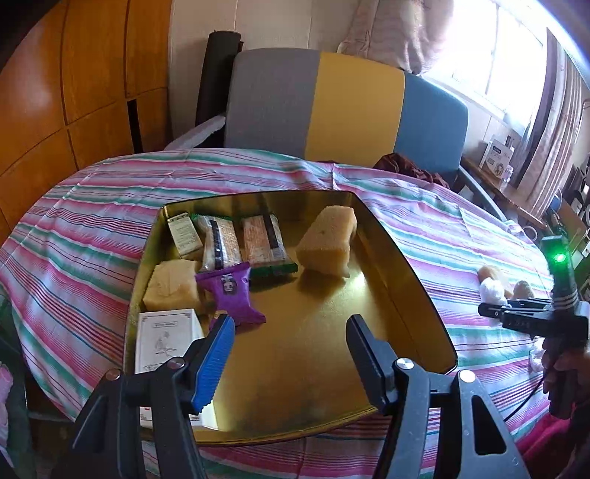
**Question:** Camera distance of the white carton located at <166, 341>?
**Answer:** 14.1 centimetres.

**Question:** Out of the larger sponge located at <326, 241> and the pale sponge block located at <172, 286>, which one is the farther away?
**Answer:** The larger sponge.

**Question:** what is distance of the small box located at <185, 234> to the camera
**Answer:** 25.7 centimetres.

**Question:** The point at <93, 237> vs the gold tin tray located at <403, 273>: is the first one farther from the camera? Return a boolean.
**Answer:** True

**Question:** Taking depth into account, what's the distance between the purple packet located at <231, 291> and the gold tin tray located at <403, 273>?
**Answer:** 18.2 centimetres.

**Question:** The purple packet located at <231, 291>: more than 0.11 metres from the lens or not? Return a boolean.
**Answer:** True

